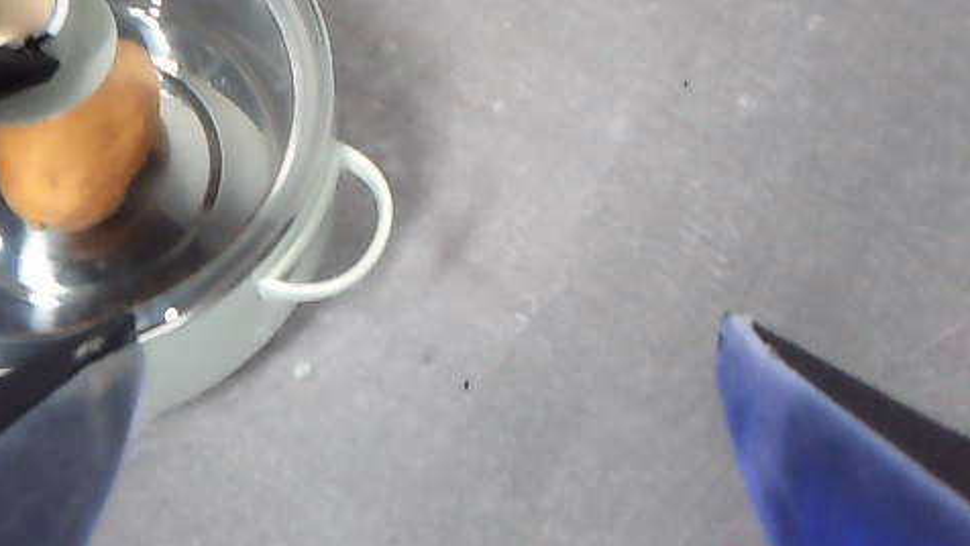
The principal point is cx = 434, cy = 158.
Q: hey, could you tell me where the potato is compared to the gripper's fingertips? i'd like x, y, z in millimeters, with the camera's axes being x right, y down, z forward.
A: [-158, -21, 262]
